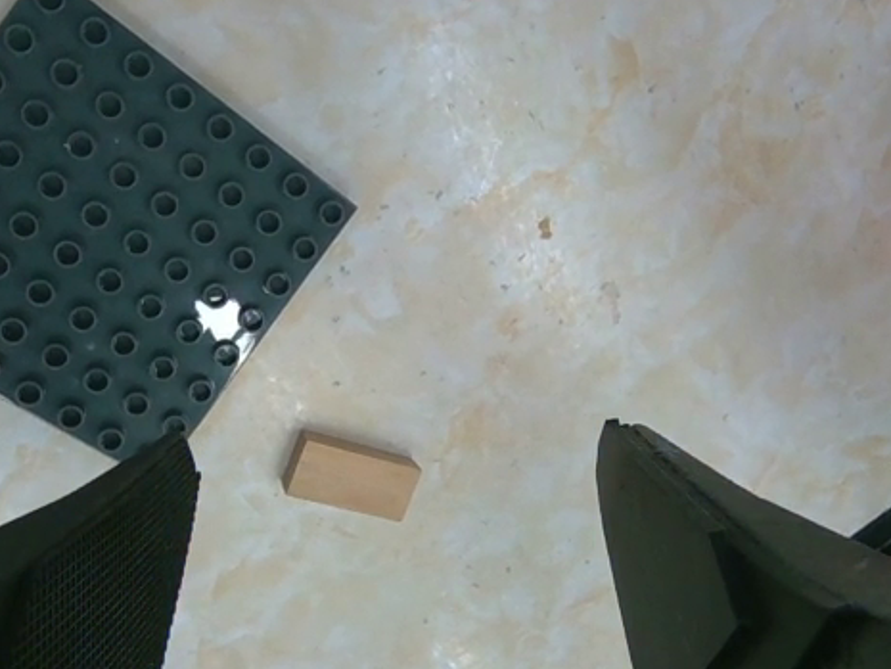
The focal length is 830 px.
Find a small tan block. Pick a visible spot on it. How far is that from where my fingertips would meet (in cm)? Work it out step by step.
Where the fingertips would meet: at (406, 447), depth ≈ 14.9 cm
Small tan block: at (343, 474), depth ≈ 32.6 cm
Ahead = object depth - fingertip depth = 32.6 - 14.9 = 17.7 cm
Right of the fingertips ≈ -2.5 cm
Down from the fingertips ≈ 3.4 cm
Total distance = sqrt(ahead^2 + right^2 + down^2) = sqrt(17.7^2 + (-2.5)^2 + 3.4^2) = 18.2 cm
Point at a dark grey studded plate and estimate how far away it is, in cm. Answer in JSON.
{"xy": [96, 232], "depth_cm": 28.1}
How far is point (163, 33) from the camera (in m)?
0.28
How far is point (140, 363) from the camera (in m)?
0.30
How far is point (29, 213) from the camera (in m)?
0.27
